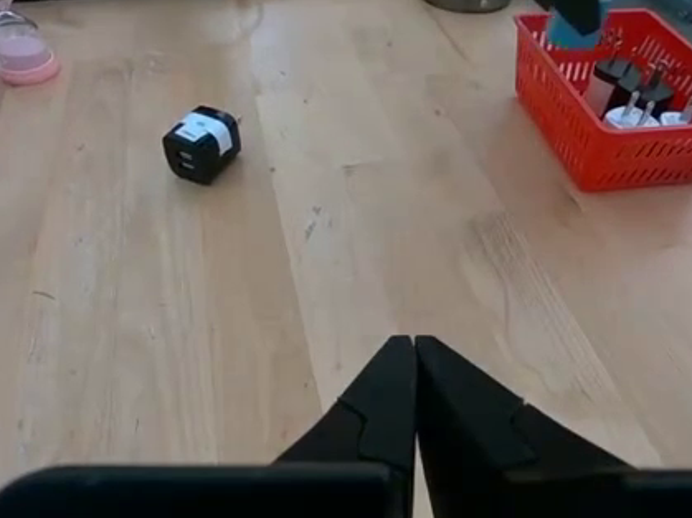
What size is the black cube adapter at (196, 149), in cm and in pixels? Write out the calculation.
Real size ≈ 5.0 cm
Edge pixels: (174, 172), (230, 116)
Size in pixels = √((230 − 174)² + (172 − 116)²) = 79 px
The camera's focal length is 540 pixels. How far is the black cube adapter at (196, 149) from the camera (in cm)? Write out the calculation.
Distance = focal length × real size / size in pixels = 540 × 5.0 / 79 = 34.2 cm
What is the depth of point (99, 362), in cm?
25.7
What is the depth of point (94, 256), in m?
0.302
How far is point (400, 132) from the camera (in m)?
0.388
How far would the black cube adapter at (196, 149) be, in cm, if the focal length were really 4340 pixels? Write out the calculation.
Distance = focal length × real size / size in pixels = 4340 × 5.0 / 79 = 274.7 cm
